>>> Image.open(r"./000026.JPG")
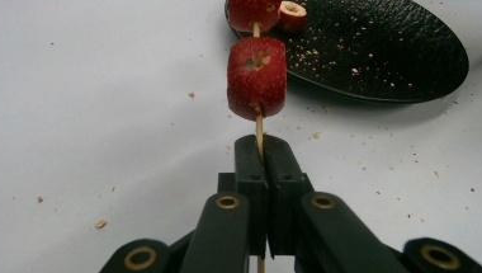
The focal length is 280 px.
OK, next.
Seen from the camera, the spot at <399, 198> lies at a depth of 0.16 m.
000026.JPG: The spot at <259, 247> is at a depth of 0.08 m.
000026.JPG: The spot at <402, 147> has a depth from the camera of 0.19 m.
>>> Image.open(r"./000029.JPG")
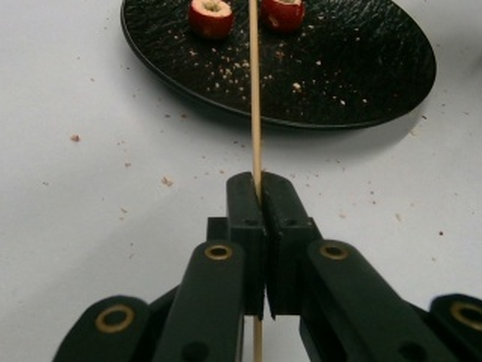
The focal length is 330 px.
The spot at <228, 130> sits 0.18 m from the camera.
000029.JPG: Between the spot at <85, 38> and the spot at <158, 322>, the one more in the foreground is the spot at <158, 322>.
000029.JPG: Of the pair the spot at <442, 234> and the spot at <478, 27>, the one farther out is the spot at <478, 27>.
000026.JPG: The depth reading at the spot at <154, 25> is 0.24 m.
